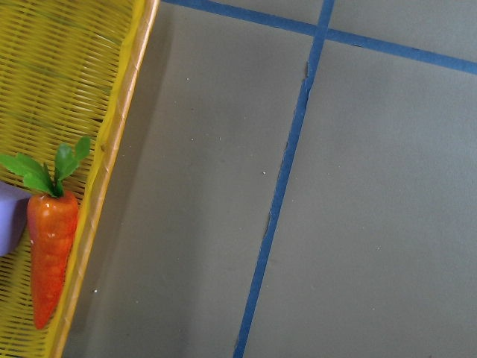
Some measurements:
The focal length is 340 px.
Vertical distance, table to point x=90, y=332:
0.0 cm
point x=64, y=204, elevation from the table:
3.8 cm
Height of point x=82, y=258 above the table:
6.2 cm
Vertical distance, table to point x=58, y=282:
3.0 cm
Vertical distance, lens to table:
33.5 cm
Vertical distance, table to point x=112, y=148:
6.3 cm
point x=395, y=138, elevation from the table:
0.0 cm
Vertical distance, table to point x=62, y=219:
4.0 cm
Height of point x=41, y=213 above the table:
4.7 cm
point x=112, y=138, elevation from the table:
6.3 cm
